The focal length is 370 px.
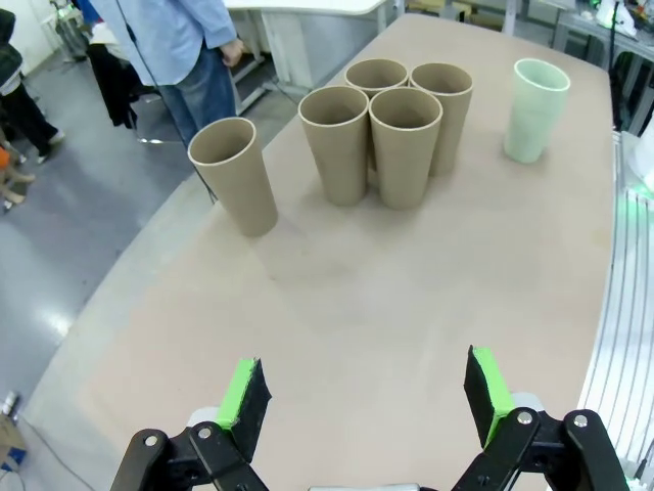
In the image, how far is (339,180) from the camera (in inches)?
19.58

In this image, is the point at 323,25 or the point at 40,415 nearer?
the point at 40,415

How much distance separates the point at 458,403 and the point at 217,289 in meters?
0.346

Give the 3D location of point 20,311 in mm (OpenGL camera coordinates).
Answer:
(-1830, -356, -1638)

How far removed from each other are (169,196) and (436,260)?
71.50 inches

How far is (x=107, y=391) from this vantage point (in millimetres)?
433

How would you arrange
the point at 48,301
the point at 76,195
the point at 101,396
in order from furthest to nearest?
the point at 76,195 → the point at 48,301 → the point at 101,396

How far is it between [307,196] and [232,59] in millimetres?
763

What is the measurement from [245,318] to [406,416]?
9.28 inches

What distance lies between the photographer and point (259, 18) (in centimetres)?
240.6

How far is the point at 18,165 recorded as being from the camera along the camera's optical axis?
245.3cm

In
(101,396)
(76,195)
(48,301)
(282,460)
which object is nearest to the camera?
(282,460)

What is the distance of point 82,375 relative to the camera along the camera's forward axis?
1.399 meters

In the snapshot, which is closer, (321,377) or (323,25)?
(321,377)

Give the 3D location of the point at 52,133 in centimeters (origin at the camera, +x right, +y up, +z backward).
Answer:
(-229.4, 98.3, -236.2)

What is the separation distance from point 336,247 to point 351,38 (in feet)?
8.292

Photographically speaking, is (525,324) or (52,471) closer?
(525,324)

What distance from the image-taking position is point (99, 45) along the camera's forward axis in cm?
169.1

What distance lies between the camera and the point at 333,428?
1.260ft

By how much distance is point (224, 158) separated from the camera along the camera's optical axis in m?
0.471

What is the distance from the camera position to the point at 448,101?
0.437 metres

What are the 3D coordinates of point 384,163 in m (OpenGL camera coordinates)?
(0.072, 0.112, -0.458)

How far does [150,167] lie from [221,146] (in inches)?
76.92
